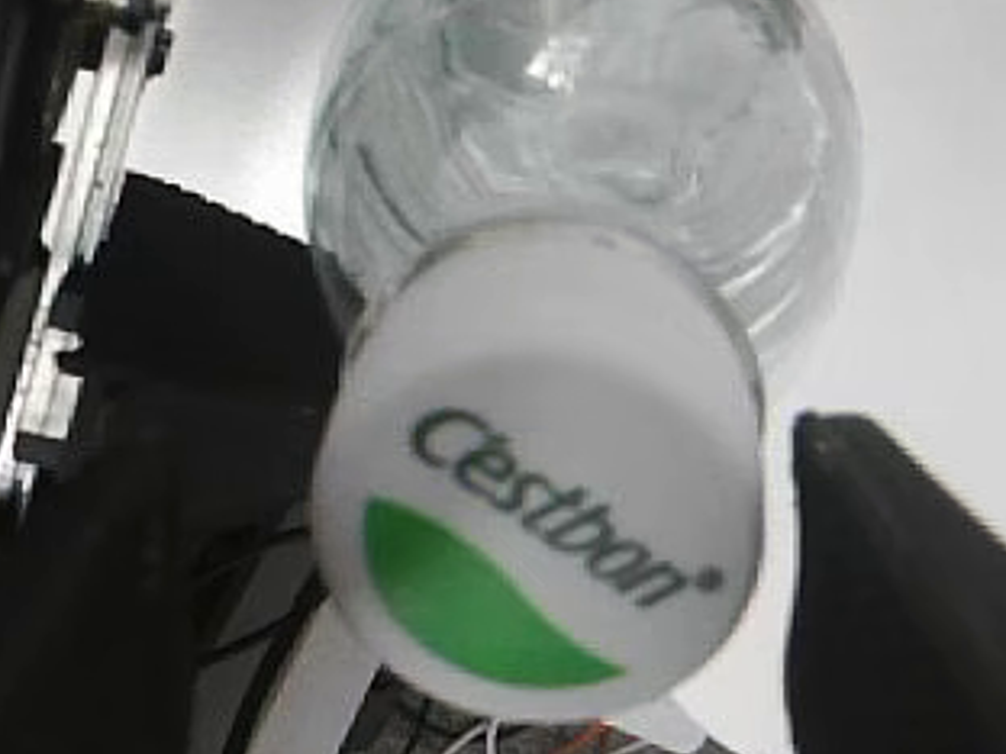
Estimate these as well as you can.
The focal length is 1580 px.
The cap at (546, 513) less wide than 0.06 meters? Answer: yes
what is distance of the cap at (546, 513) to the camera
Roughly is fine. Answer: 10 centimeters
